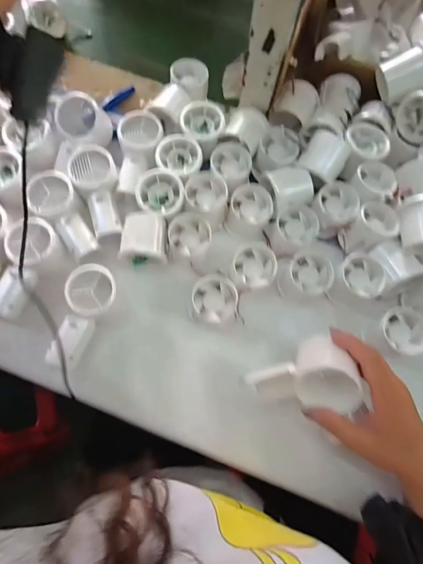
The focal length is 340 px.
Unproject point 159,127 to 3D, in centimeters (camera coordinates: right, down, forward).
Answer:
(-6.7, -19.6, 42.6)

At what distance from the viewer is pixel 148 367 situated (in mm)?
395

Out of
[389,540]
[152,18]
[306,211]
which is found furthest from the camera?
[152,18]

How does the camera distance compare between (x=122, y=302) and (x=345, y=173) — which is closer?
(x=122, y=302)

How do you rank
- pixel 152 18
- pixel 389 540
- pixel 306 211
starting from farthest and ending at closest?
1. pixel 152 18
2. pixel 306 211
3. pixel 389 540

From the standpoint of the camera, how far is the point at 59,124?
0.421 m

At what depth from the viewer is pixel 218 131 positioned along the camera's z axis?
0.436 m

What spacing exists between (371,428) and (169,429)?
0.209m

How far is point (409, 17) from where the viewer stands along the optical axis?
0.461 metres

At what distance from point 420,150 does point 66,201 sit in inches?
17.43

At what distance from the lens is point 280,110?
451 mm

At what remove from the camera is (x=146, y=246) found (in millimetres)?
392

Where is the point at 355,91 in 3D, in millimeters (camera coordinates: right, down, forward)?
(196, -260, 467)

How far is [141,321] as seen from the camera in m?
0.405

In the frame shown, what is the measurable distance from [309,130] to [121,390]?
1.330 feet

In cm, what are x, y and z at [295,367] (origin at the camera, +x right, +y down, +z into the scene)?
(8.5, 8.7, 34.8)

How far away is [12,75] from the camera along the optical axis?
0.256 m

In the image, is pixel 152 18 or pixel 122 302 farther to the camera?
pixel 152 18

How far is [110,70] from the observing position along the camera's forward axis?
0.517 m

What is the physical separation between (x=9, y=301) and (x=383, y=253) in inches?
17.15

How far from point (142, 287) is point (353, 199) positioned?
282mm

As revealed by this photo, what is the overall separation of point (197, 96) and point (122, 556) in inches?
19.89

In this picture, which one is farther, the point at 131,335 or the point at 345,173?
the point at 345,173
